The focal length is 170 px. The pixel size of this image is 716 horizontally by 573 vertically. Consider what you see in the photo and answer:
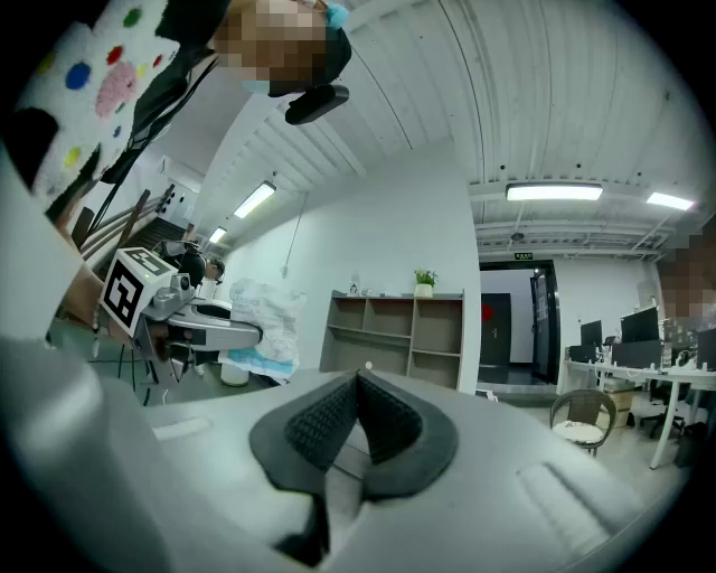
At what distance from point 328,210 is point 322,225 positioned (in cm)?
13.4

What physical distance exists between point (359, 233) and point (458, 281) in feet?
2.073

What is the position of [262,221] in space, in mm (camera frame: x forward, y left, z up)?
(1863, 1178, 782)

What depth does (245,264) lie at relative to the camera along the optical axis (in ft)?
5.828

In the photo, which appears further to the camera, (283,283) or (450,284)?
(283,283)

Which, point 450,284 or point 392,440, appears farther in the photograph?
point 450,284

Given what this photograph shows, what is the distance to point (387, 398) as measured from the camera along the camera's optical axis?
78 millimetres

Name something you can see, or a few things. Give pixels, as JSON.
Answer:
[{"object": "packet", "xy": [264, 326]}, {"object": "chair", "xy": [582, 415]}]

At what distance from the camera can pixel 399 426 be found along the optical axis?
6.6cm

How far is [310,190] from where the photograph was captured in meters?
1.491

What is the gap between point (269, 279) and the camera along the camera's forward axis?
1418 mm

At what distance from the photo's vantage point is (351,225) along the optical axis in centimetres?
108.2

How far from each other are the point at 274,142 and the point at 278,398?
94.05 inches

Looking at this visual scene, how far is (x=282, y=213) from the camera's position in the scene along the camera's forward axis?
5.374 feet

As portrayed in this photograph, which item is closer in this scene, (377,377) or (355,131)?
(377,377)

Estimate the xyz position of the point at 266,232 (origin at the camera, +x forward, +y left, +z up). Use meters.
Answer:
(1.698, 1.003, 0.575)

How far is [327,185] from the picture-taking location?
4.520ft

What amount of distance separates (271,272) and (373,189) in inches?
43.24
